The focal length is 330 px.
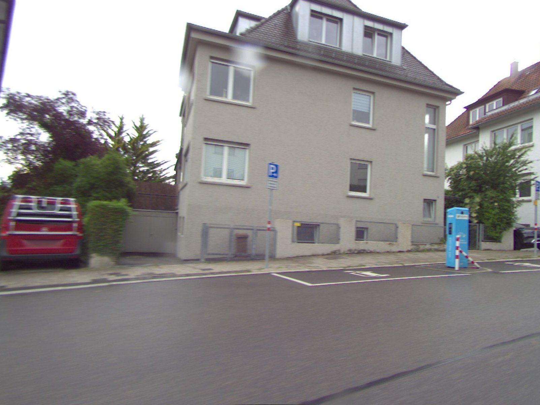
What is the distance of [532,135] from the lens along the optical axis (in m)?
18.5

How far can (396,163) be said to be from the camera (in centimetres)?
1522

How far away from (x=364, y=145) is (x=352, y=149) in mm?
615

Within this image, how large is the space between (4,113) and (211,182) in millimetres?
11822

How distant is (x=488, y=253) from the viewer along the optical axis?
503 inches

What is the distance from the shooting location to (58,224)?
8910 millimetres

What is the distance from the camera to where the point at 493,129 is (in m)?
20.7

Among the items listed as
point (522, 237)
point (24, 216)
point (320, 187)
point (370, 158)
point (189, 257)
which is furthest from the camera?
point (522, 237)

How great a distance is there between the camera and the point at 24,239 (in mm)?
8480

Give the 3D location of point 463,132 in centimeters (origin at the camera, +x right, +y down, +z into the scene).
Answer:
(1429, -495, 2451)

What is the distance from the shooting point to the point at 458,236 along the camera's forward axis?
10.2m

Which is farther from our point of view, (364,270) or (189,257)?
(189,257)

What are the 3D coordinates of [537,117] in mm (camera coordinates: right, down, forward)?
(14792, -4499, 18277)

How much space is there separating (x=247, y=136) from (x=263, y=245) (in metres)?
4.14

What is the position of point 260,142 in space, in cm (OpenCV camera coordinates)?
(-38, -225, 1311)

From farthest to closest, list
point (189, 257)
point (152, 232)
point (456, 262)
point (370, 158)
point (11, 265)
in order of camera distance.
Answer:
point (152, 232) → point (370, 158) → point (189, 257) → point (456, 262) → point (11, 265)

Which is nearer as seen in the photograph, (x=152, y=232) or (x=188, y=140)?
(x=188, y=140)

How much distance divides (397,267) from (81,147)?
1701 cm

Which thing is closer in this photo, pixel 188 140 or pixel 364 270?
pixel 364 270

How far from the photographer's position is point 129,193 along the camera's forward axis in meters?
18.7

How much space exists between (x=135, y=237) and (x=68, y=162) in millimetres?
5244

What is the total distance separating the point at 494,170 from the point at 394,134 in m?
5.21

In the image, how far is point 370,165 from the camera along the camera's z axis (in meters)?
14.8
